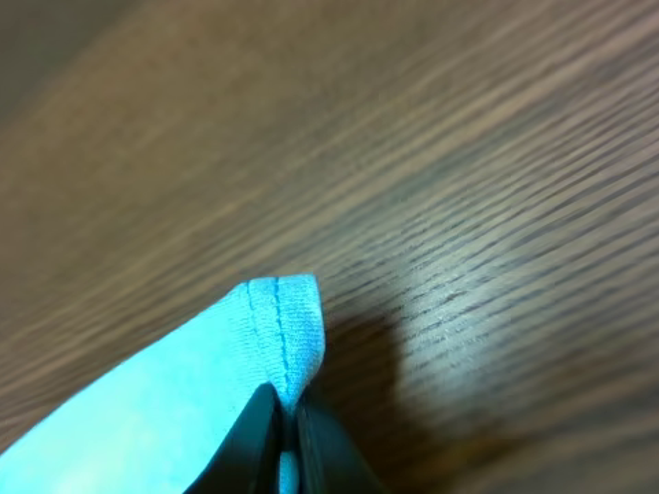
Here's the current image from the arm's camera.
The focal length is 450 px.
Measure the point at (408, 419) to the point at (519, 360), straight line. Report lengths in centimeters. 3.7 centimetres
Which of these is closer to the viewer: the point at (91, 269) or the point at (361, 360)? the point at (361, 360)
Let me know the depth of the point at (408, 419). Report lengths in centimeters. 14.1 centimetres
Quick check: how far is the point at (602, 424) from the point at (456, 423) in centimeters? 3.7 centimetres
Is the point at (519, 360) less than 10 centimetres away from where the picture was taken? no
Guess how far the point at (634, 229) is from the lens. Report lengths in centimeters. 13.2 centimetres
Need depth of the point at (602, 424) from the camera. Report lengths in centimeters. 12.5 centimetres
